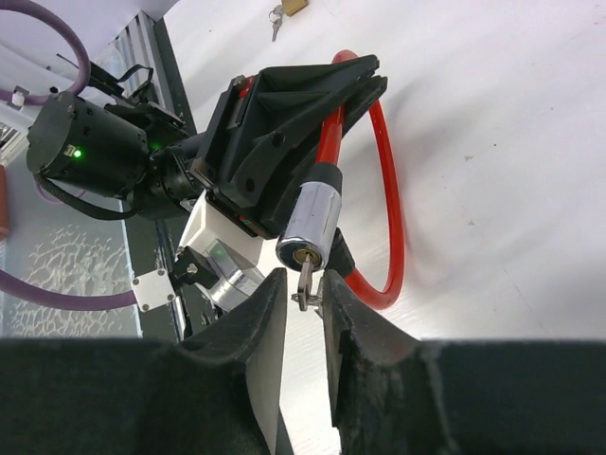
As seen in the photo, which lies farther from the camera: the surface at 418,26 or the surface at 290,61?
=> the surface at 290,61
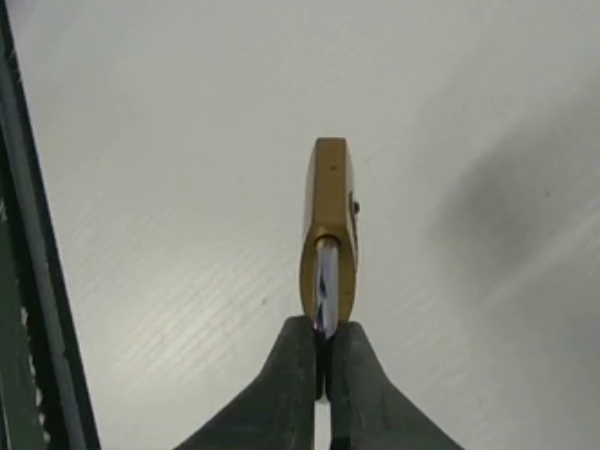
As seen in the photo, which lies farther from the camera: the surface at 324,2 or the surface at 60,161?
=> the surface at 60,161
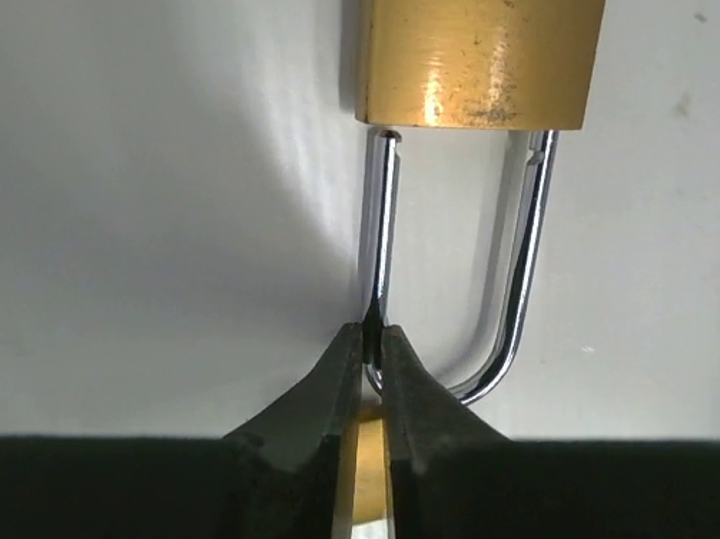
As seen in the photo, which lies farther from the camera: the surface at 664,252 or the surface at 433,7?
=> the surface at 664,252
